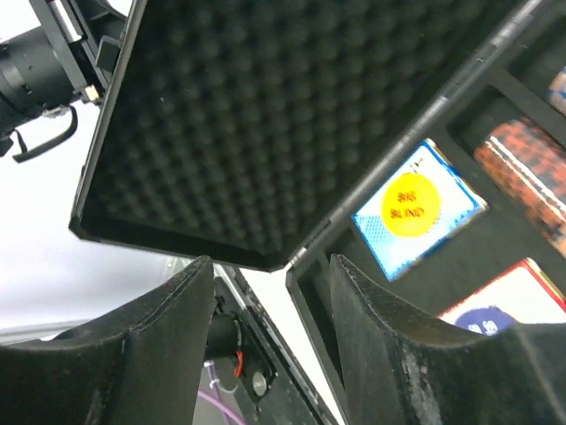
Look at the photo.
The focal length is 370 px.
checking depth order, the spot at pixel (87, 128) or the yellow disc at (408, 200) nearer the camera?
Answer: The yellow disc at (408, 200).
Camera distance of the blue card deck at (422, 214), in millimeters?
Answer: 264mm.
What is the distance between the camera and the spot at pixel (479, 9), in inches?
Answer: 9.9in.
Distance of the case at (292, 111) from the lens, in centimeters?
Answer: 28.8cm.
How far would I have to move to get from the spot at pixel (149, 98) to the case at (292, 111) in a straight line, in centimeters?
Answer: 10.7cm.
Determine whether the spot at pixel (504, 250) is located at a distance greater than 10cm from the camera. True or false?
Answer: True.
